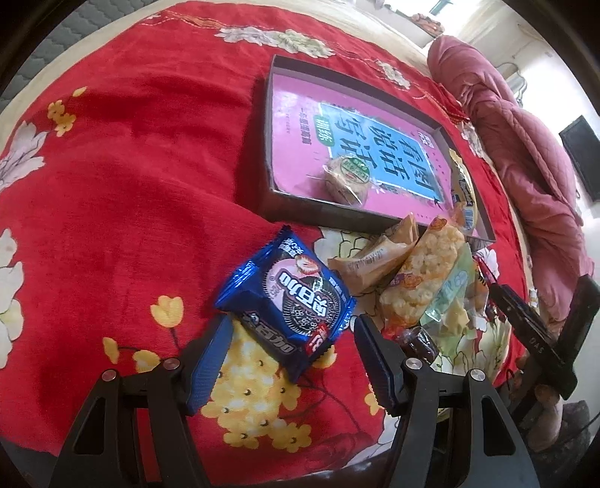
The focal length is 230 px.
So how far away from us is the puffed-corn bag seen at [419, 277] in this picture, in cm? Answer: 13.4 cm
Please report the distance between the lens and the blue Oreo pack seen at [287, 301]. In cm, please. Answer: 11.5 cm
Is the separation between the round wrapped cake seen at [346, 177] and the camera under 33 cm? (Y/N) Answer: Y
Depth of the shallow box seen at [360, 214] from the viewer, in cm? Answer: 15.0 cm
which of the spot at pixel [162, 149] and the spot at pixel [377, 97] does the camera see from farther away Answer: the spot at pixel [377, 97]
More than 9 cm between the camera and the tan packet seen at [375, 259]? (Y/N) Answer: Y
